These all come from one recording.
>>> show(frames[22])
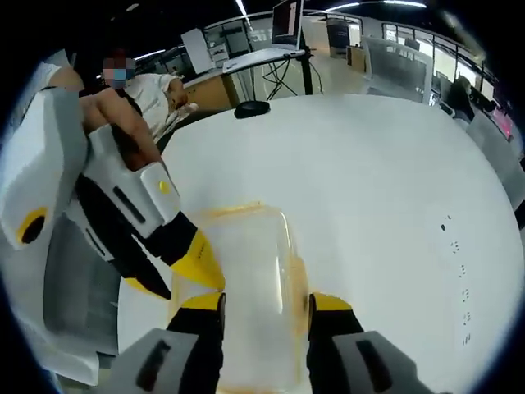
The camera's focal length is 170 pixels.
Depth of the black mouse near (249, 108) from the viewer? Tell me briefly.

Depth: 41.0 cm.

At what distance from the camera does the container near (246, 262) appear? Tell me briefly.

Somewhere near 21.2 cm.

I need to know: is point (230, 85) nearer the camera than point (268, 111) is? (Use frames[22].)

no

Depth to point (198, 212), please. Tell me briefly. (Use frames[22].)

The camera is 27.6 cm from point (198, 212).

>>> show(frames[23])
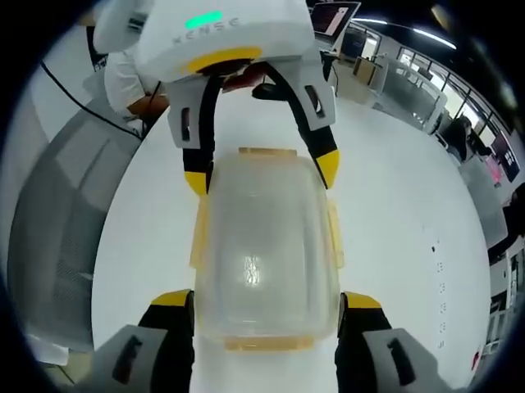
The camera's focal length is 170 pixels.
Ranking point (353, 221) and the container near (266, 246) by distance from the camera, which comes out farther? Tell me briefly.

point (353, 221)

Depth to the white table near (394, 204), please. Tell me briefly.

Approximately 23.9 cm.

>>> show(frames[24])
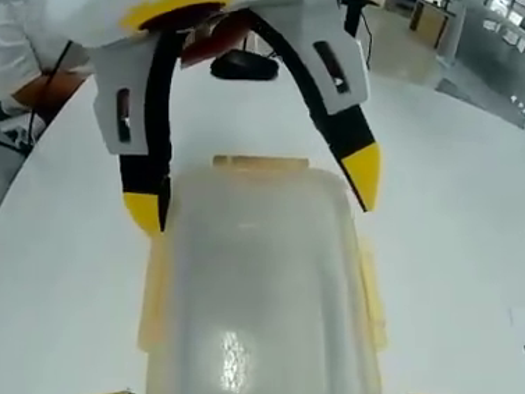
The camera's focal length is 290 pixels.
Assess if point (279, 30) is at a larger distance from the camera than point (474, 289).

no

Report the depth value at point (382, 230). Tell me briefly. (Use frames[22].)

Point (382, 230) sits about 19.0 cm away.

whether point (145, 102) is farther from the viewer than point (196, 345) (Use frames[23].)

yes

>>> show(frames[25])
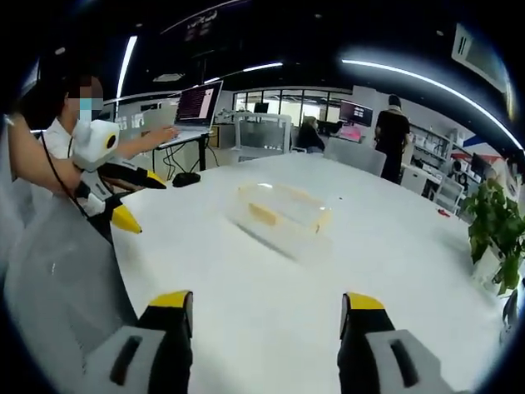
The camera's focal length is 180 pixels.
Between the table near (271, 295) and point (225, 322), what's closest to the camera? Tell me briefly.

Point (225, 322) is closer.

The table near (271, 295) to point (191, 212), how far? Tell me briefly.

About 27.6 cm.

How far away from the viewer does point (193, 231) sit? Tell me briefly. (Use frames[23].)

I'd estimate 20.3 cm.

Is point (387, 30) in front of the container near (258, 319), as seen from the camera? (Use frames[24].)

no

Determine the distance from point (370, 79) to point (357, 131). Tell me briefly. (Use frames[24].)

About 41.3 cm, straight-line.

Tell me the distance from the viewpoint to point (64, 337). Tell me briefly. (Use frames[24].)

16.9 cm from the camera.

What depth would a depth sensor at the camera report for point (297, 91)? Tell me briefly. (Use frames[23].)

Close to 9.0 cm.

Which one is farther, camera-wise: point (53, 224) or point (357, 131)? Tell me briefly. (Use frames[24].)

Point (53, 224), it's more distant.

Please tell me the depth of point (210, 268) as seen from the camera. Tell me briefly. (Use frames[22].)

Depth: 10.7 cm.

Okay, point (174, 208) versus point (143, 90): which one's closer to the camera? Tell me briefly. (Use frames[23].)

Point (174, 208) sits closer.

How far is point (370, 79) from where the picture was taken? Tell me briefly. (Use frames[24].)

Close to 47.1 cm.

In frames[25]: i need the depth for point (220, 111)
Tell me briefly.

Its depth is about 498.9 cm.

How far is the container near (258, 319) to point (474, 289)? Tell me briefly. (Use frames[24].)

Looks like 21.0 cm.

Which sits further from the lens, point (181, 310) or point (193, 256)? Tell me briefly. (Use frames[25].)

Point (193, 256) is further.

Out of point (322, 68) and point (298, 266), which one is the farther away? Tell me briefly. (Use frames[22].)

Point (322, 68) lies farther out.

